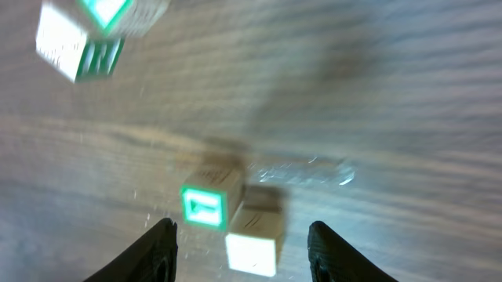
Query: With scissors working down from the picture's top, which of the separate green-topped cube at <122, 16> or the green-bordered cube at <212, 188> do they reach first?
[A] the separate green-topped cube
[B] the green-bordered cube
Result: A
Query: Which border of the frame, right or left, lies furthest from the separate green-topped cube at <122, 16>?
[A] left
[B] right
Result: B
